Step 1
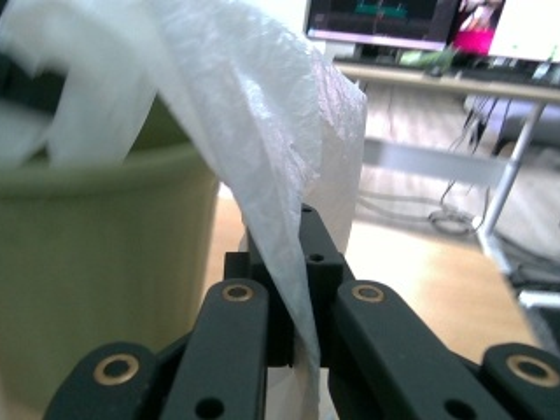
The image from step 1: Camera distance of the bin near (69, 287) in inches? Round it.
roughly 8 inches
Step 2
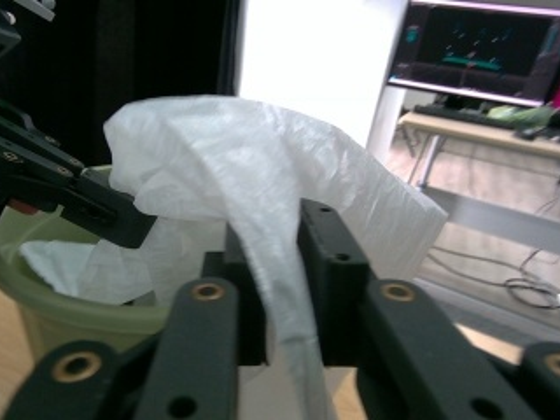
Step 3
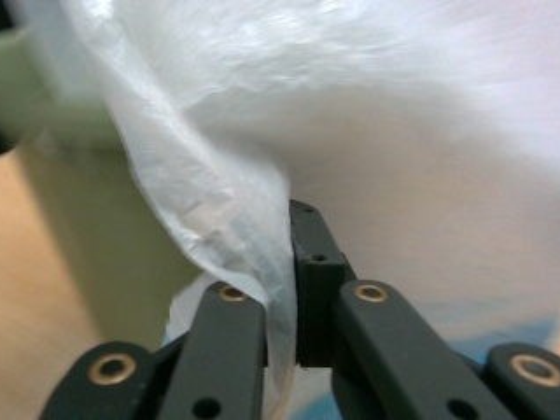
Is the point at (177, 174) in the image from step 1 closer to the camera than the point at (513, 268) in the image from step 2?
yes
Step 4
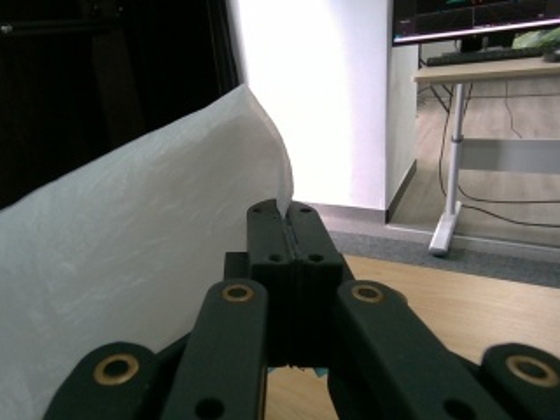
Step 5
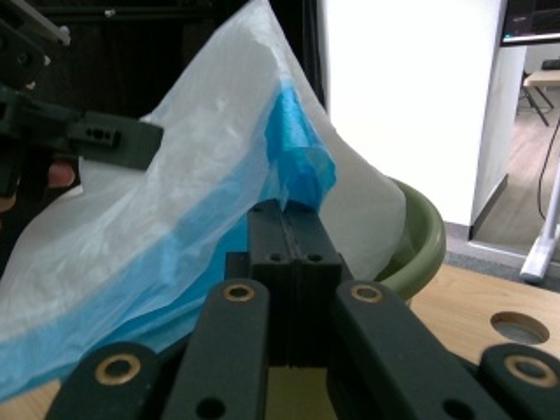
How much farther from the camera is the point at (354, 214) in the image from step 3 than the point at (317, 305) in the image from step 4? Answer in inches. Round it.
2 inches
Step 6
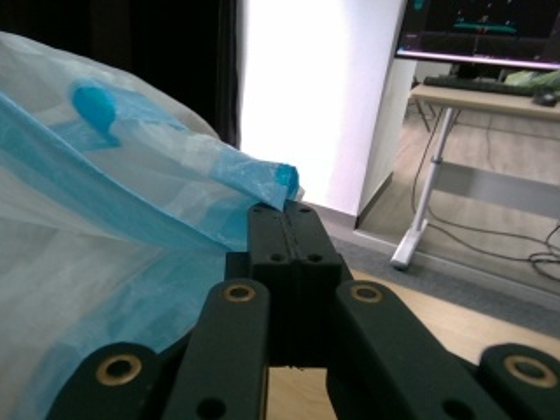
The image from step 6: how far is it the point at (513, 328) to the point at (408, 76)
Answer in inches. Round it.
roughly 71 inches
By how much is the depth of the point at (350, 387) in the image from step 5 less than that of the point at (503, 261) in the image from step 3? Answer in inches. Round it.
3 inches
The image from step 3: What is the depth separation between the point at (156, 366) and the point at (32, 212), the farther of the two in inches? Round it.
roughly 13 inches
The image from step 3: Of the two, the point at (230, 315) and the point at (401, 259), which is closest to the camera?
the point at (230, 315)
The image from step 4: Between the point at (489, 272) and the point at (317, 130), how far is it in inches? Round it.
roughly 37 inches
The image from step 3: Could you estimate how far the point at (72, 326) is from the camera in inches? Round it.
roughly 11 inches
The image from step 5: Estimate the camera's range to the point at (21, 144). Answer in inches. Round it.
roughly 7 inches
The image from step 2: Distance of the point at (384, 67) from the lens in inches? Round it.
roughly 66 inches
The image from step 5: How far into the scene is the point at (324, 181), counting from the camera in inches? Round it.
roughly 5 inches
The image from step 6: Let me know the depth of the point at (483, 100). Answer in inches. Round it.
roughly 54 inches
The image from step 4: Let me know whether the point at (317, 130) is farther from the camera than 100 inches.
no
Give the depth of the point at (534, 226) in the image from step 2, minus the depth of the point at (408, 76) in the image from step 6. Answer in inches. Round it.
-12 inches
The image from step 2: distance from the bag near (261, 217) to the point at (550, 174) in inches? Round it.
roughly 188 inches
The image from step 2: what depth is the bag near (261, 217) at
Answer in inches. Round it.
roughly 4 inches
